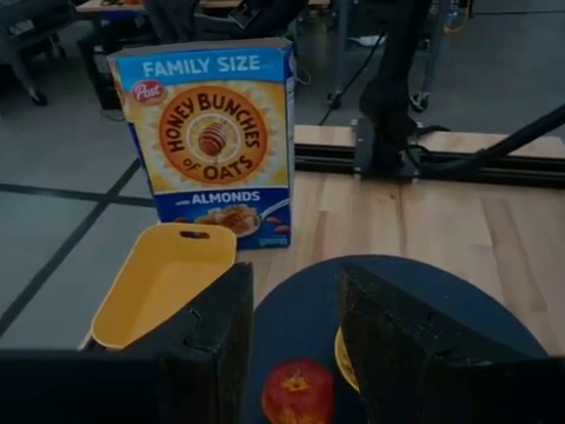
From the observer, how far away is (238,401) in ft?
0.273

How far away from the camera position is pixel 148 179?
53.8 cm

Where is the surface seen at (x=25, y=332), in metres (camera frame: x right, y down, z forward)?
(-1.039, 0.487, 1.479)

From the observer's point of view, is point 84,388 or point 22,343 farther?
point 22,343

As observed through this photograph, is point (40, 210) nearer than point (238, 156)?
No

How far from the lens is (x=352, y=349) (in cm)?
9.3

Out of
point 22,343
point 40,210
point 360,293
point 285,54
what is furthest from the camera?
point 40,210

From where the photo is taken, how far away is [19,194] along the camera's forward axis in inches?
86.36

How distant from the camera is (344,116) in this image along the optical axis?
270.2 centimetres

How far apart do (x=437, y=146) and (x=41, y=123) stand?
10.117ft

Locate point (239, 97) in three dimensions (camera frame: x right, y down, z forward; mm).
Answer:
(-53, -140, 465)

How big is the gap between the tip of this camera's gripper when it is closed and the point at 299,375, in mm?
308

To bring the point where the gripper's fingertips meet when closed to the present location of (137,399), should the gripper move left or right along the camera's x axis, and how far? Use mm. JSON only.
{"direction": "left", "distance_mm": 19}

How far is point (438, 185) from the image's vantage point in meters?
0.732

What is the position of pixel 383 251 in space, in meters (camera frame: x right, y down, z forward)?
(0.159, 0.063, 0.611)

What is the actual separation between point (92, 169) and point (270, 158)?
2.214 metres

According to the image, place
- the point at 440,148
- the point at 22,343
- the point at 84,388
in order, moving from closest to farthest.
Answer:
the point at 84,388, the point at 440,148, the point at 22,343

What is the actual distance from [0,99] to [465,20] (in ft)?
15.070

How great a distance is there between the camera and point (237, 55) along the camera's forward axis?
43.4 centimetres

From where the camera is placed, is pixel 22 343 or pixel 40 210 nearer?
pixel 22 343

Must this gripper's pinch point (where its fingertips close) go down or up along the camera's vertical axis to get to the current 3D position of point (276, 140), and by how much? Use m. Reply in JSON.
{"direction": "up", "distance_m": 0.113}

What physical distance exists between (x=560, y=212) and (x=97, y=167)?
94.75 inches

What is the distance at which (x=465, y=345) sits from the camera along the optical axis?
6.2 cm

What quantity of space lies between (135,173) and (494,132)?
2.261 meters

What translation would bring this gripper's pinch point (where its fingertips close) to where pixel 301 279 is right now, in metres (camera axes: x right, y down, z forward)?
(0.023, 0.081, 0.460)

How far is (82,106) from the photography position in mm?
3081

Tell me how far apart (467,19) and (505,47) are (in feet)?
2.650
